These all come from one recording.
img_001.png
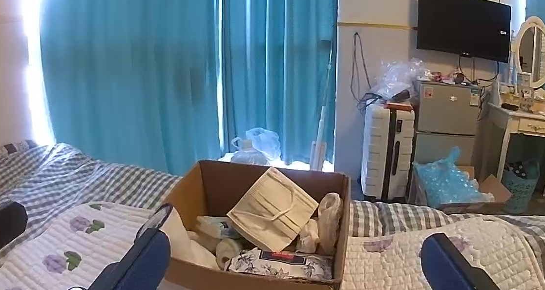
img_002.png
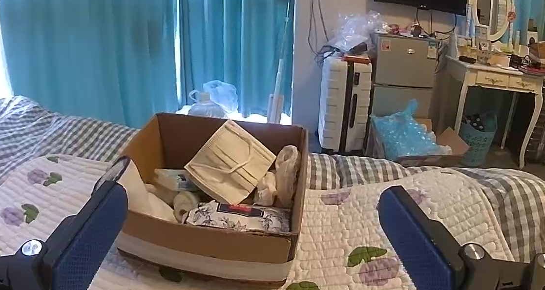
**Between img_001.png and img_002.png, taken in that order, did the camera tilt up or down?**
down

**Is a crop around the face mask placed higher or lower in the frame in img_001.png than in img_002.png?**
lower

